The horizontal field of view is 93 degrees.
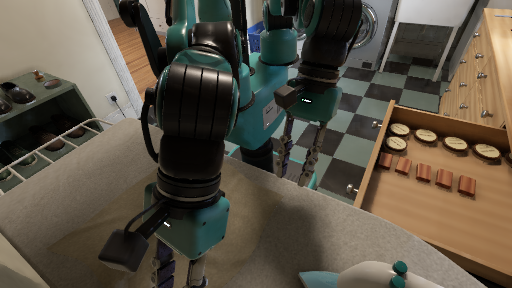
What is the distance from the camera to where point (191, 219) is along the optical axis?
221 millimetres

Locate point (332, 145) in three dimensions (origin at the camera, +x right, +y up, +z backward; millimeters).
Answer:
(581, -11, -1851)

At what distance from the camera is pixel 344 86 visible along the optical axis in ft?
8.133

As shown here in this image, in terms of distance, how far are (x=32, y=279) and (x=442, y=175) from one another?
1.256m

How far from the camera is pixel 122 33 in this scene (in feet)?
14.156

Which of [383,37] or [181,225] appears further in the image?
[383,37]

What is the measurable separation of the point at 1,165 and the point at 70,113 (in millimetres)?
499

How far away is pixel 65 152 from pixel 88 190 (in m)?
1.145

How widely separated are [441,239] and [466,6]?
2.238m

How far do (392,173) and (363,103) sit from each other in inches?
61.87

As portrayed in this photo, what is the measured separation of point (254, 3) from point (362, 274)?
3.647 meters

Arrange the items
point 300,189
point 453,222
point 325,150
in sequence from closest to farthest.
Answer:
1. point 300,189
2. point 453,222
3. point 325,150

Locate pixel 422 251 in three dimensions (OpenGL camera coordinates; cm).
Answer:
(26.7, -17.2, -39.0)

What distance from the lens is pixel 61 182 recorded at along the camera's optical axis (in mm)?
553

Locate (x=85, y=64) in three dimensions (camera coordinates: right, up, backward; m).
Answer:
(-1.235, 0.576, -1.765)

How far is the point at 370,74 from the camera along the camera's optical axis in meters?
2.629

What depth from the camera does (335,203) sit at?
0.466m

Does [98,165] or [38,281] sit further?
[38,281]

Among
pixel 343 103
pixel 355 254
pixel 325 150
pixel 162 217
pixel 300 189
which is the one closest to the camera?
pixel 162 217

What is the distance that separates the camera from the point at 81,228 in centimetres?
45.9

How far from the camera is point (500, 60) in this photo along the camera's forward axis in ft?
3.448

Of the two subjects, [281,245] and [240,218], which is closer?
[281,245]

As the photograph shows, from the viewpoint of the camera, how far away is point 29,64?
1.501 m
